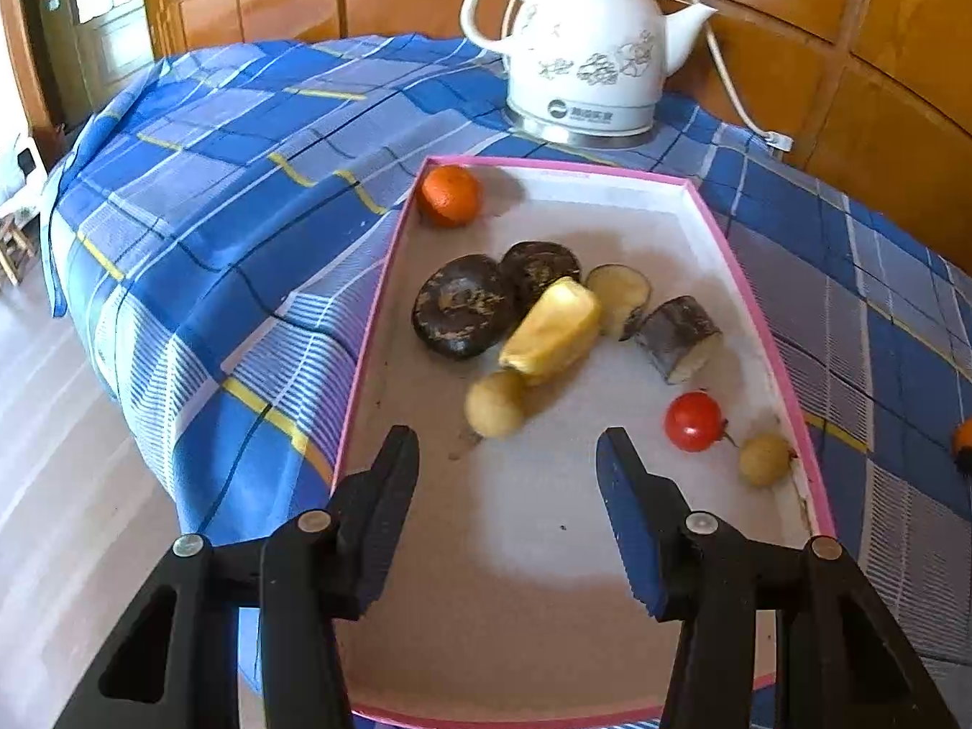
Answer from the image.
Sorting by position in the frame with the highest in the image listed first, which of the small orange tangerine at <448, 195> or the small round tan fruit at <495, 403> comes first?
the small orange tangerine
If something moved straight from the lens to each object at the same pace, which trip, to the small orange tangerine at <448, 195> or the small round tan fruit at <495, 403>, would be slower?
the small orange tangerine
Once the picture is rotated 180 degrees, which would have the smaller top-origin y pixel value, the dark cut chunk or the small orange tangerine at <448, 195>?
the dark cut chunk
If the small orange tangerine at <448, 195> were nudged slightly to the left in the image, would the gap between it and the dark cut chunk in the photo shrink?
no
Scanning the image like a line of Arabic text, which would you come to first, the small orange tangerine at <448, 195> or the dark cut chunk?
the dark cut chunk
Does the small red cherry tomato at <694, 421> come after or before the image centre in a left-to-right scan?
after
